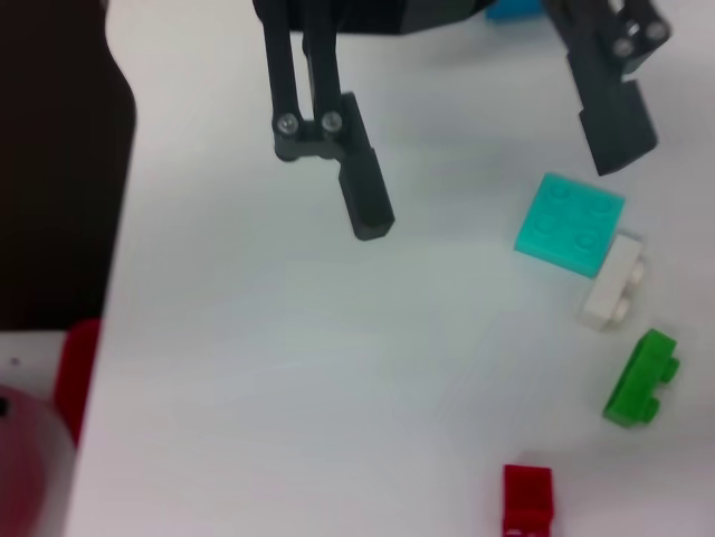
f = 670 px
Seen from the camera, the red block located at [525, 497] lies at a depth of 227 millimetres.
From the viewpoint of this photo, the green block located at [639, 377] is 229 millimetres away.
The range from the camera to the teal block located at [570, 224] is 256 millimetres.
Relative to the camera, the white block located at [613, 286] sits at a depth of 244 millimetres.
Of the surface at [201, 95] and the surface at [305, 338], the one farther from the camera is the surface at [201, 95].
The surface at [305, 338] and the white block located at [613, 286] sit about 115 millimetres from each other.
